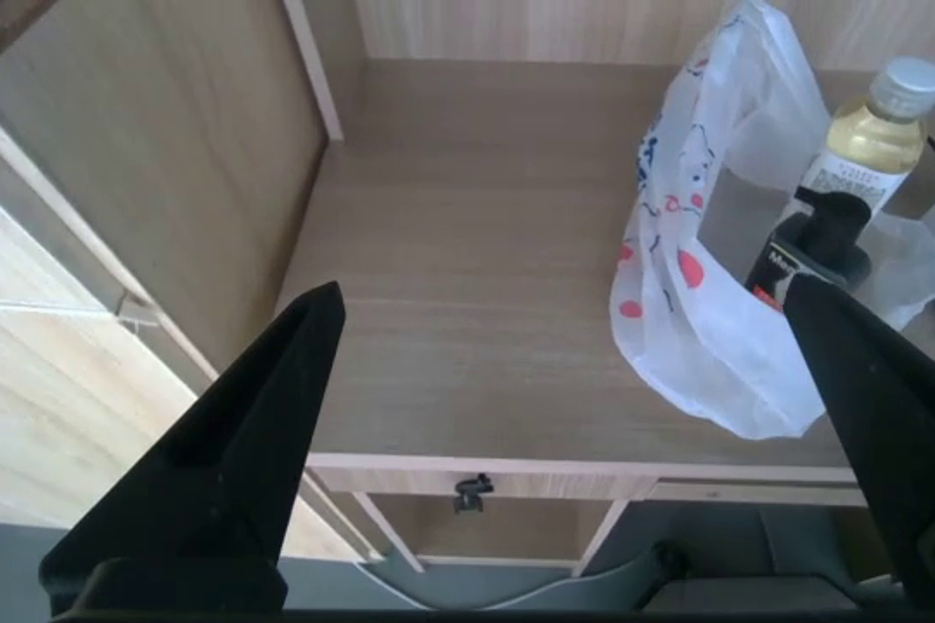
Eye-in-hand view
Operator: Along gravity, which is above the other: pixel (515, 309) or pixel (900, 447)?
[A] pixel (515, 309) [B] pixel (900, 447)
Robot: B
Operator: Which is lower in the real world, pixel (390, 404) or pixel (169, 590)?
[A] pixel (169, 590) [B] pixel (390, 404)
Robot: B
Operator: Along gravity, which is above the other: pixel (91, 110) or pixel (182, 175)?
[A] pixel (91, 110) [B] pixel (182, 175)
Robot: A
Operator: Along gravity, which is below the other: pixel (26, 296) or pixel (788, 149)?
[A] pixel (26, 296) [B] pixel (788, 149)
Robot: B
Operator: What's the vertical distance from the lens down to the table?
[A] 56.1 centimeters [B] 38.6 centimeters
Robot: B
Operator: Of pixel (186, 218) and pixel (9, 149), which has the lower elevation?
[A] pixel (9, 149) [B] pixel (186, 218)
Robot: B
